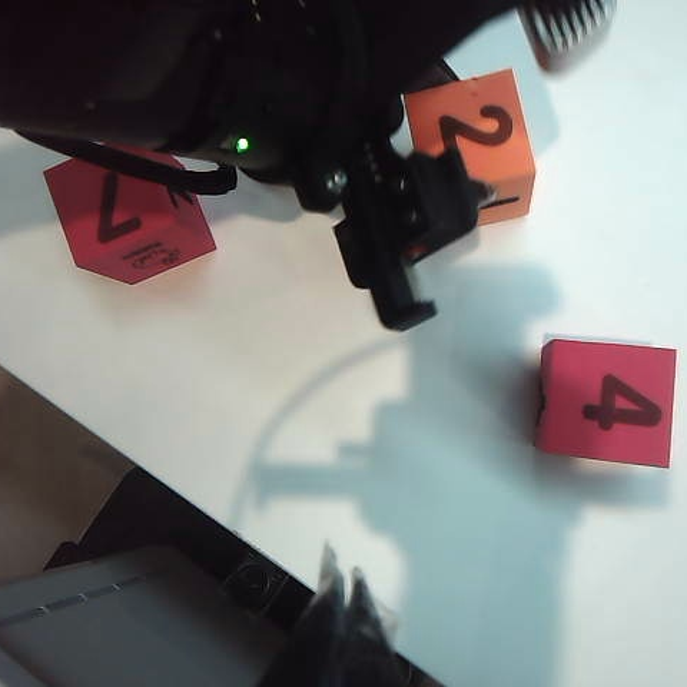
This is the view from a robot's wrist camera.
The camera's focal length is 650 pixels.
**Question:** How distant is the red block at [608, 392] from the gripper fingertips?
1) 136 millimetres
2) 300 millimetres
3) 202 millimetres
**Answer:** 3)

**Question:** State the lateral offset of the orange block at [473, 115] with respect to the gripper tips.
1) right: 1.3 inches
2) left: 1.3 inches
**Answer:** 1)

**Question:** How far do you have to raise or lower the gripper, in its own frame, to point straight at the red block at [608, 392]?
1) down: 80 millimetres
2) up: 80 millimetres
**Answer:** 1)

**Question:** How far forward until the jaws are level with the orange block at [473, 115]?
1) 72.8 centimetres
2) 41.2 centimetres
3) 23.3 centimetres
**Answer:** 3)

